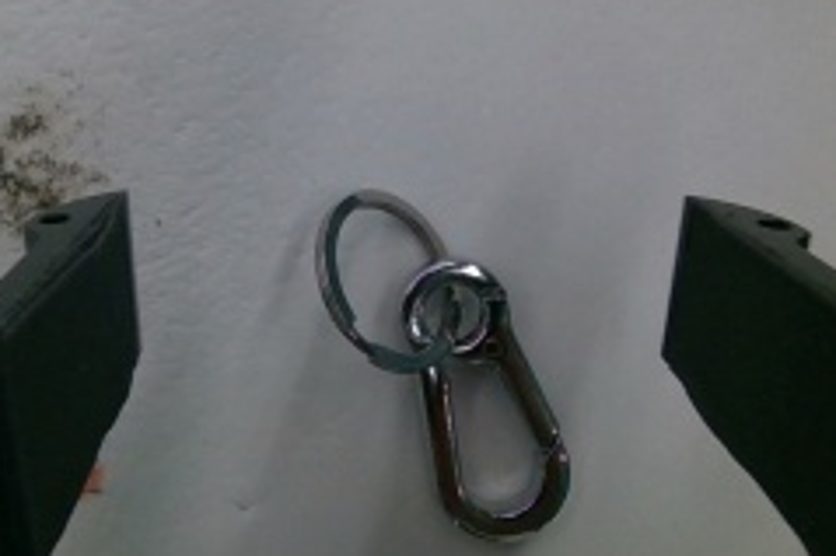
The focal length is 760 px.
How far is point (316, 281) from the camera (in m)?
0.134
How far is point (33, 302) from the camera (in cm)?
7.2
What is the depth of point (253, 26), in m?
0.135
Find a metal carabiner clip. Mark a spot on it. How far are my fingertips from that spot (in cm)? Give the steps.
Where the fingertips would meet: pixel (393, 253), depth ≈ 11.4 cm
Metal carabiner clip: pixel (445, 333), depth ≈ 13.1 cm
Forward = object depth - fingertip depth = 13.1 - 11.4 = 1.7 cm
Right of the fingertips ≈ 1.0 cm
Down from the fingertips ≈ 1.5 cm
Total distance = sqrt(forward^2 + right^2 + down^2) = sqrt(1.7^2 + 1.0^2 + 1.5^2) = 2.5 cm
